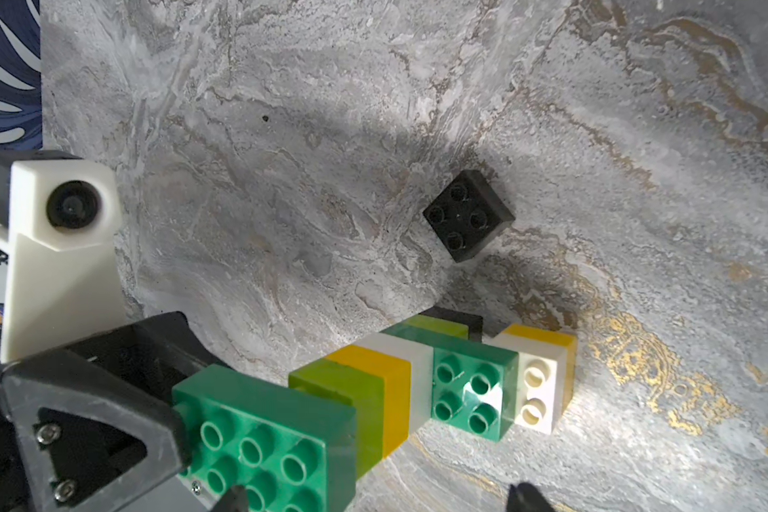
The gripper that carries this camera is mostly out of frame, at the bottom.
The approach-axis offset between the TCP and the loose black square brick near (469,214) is 14.0 cm.
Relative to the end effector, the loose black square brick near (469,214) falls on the right.
